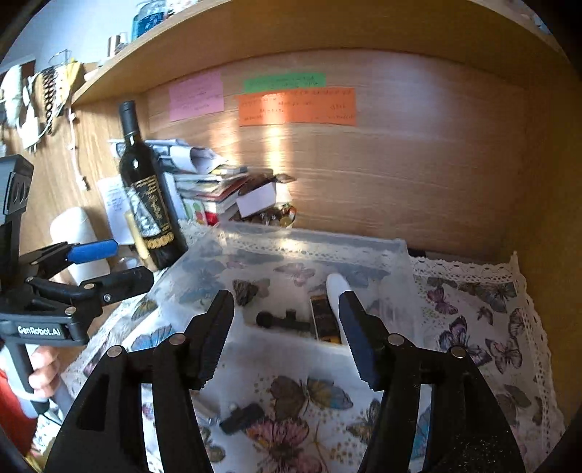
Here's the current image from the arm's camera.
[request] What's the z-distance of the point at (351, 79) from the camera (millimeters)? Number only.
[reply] 266
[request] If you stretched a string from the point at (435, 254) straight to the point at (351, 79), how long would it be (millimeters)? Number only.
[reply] 319
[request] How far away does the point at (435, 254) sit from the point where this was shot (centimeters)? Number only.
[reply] 32.6
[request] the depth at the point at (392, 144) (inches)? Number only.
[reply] 11.8
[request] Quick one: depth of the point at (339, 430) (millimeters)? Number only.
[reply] 140
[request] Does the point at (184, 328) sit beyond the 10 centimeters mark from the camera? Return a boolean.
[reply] true
